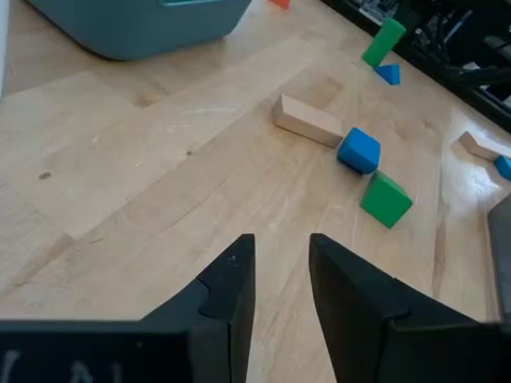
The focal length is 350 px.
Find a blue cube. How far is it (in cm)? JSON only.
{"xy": [359, 148], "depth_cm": 28.4}
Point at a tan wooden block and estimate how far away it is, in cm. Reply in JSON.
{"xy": [307, 121], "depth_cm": 28.7}
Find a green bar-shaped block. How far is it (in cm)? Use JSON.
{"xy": [390, 33], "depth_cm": 47.9}
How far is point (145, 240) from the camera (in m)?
0.169
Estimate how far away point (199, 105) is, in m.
0.262
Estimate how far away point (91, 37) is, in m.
0.230
